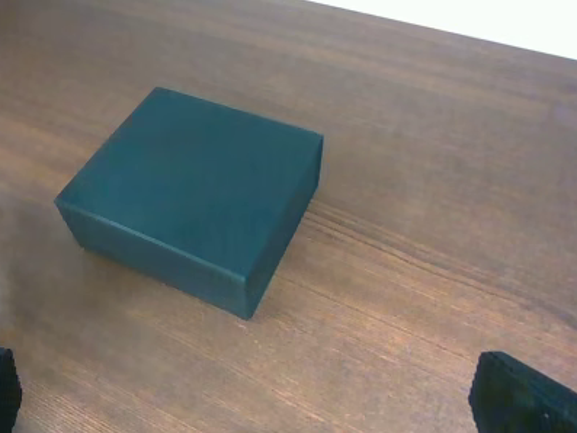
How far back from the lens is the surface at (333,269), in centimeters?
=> about 48.8 cm
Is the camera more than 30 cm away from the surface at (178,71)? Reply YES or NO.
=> YES
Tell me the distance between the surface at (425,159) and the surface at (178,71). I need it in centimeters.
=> about 36.5 cm
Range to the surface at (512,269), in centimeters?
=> about 49.3 cm
